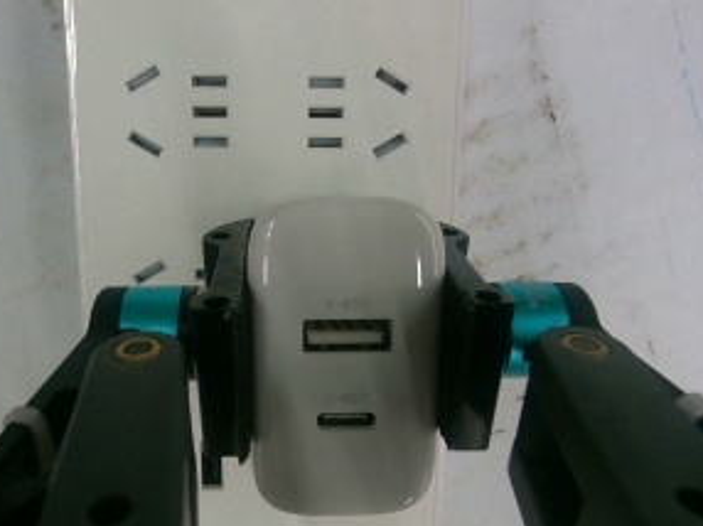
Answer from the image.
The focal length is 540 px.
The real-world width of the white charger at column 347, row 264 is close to 32 mm.
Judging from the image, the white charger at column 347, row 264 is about 59 mm long.
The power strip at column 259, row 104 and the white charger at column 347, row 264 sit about 47 mm from each other.
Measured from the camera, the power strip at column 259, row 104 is 116 mm away.
